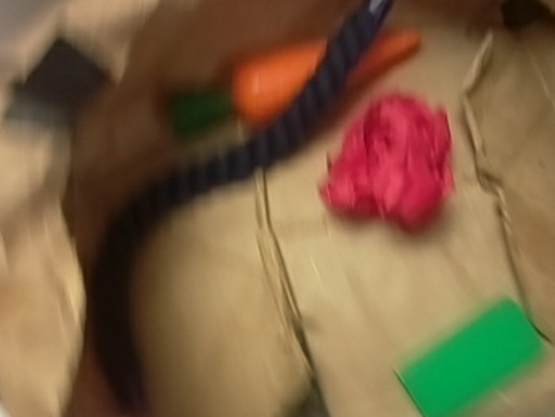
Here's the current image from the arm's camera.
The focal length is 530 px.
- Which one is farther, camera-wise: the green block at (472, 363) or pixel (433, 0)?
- pixel (433, 0)
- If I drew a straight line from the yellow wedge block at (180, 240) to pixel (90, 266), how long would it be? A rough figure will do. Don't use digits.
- not in the image
